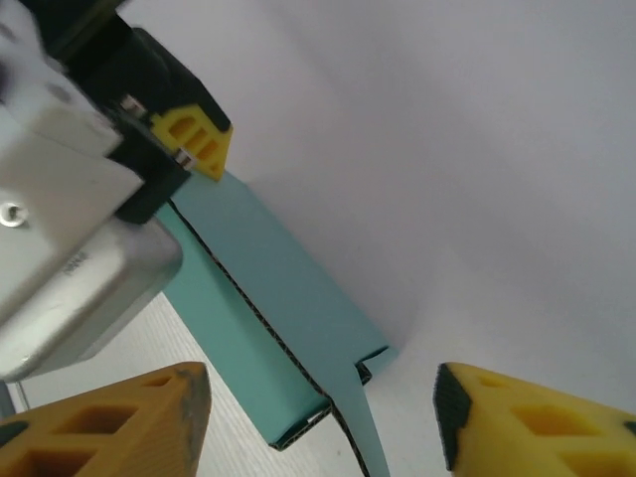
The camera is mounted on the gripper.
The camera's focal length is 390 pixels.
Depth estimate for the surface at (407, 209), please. 9.5 inches
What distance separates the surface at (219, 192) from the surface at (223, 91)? 5.7 inches
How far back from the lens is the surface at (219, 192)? 7.1 inches
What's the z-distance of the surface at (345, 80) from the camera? 10.6 inches
